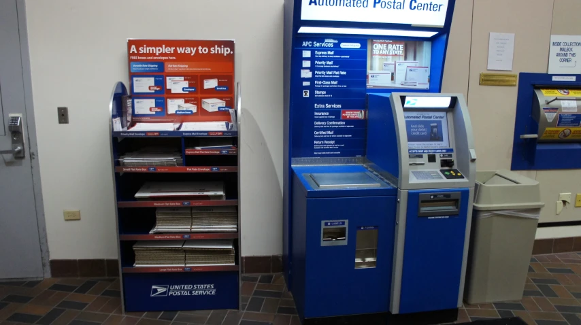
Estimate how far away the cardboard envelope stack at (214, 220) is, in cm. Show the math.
Opposite edges: (191, 219), (237, 219)
True size ≈ 33.2 cm
Size in the image = 237 − 191 = 46 px
Focal length ≈ 400 px
Distance from the camera = focal length × true size / size in the image = 400 × 33.2 / 46 = 288.7 cm
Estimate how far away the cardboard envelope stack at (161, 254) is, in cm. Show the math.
Opposite edges: (134, 253), (184, 252)
True size ≈ 36.5 cm
Size in the image = √((184 − 134)² + (253 − 252)²) = 50 px
Distance from the camera = focal length × true size / size in the image = 400 × 36.5 / 50 = 292.0 cm
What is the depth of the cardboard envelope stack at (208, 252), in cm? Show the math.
Opposite edges: (184, 253), (234, 252)
True size ≈ 36.2 cm
Size in the image = √((234 − 184)² + (253 − 252)²) = 50 px
Distance from the camera = focal length × true size / size in the image = 400 × 36.2 / 50 = 289.6 cm
